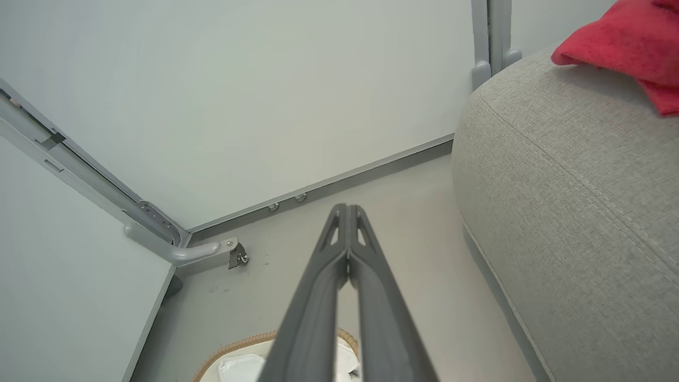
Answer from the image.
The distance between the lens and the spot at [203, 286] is 753 millimetres.
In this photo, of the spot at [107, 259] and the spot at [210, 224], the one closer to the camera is the spot at [107, 259].
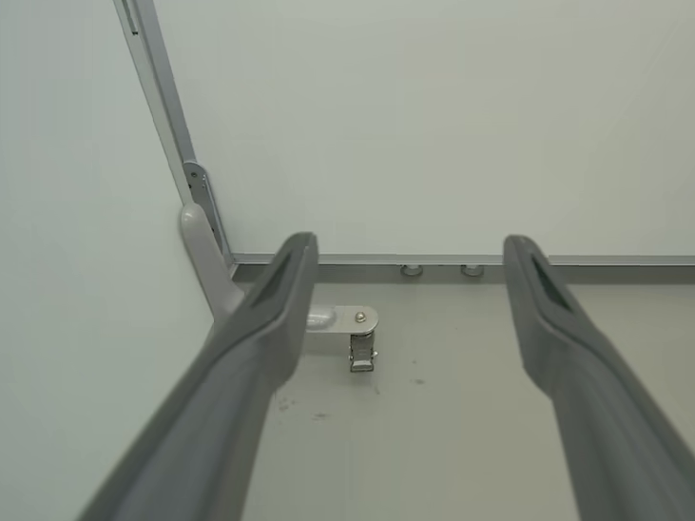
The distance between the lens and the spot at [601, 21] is 451 millimetres.
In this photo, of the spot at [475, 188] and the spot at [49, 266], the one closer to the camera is the spot at [49, 266].
